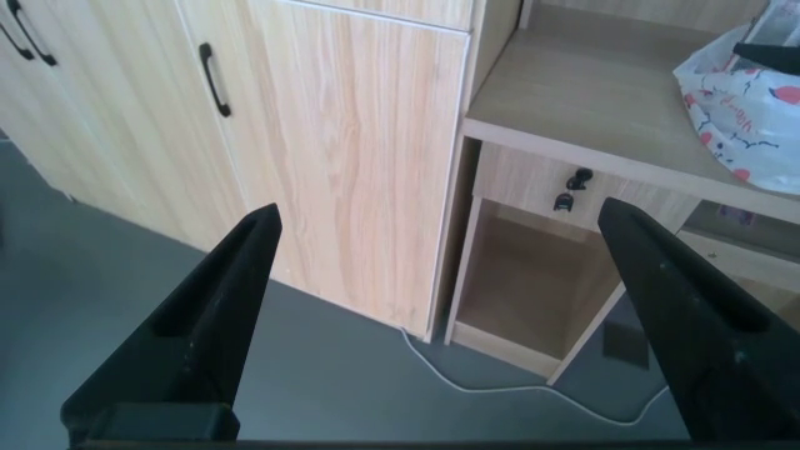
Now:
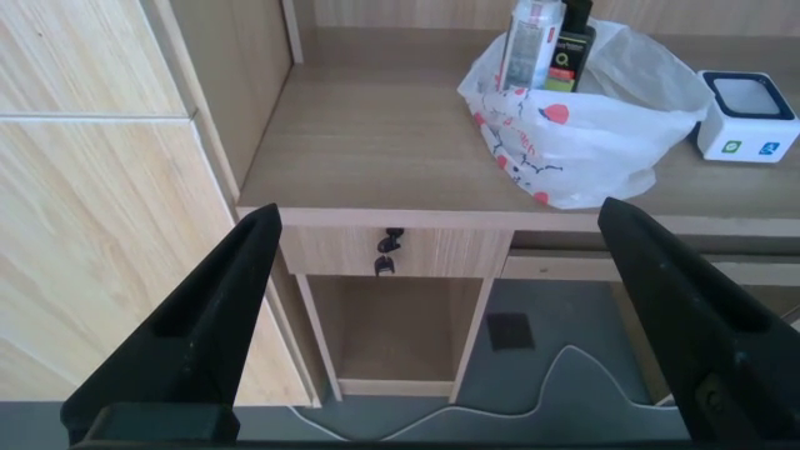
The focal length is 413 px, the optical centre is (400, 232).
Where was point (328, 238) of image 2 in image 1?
[522, 166]
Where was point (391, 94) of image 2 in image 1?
[604, 67]
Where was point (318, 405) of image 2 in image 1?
[427, 340]
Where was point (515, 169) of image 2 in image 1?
[720, 145]
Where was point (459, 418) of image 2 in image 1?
[552, 399]
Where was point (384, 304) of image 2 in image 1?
[512, 274]
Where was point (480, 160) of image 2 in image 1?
[681, 134]
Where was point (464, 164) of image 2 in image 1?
[665, 133]
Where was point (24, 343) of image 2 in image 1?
[242, 203]
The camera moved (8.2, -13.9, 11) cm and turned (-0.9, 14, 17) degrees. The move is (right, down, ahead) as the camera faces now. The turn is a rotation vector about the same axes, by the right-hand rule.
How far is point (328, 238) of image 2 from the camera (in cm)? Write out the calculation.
Match in image 1: (522, 166)
Lens distortion: small
Without the rotation = (522, 166) rotated by (0.9, -14, -17) degrees = (395, 145)
Parallax in y = 145 - 238 = -93 px
Pixels from centre = 145 - 232 = -87 px
Depth = (focal length * move down - pixels from centre * move ahead) / parallax = (413 * (-13.9) - (-87) * 11) / (-93) = (-5740.7 - (-957)) / (-93) = -4783.7 / (-93) = 51.4 cm
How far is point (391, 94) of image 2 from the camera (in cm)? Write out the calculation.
Match in image 1: (604, 67)
Lens distortion: small
Without the rotation = (604, 67) rotated by (0.9, -14, -17) degrees = (440, 36)
Parallax in y = 36 - 94 = -58 px
Pixels from centre = 36 - 232 = -196 px
Depth = (focal length * move down - pixels from centre * move ahead) / parallax = (413 * (-13.9) - (-196) * 11) / (-58) = (-5740.7 - (-2156)) / (-58) = -3584.7 / (-58) = 61.8 cm
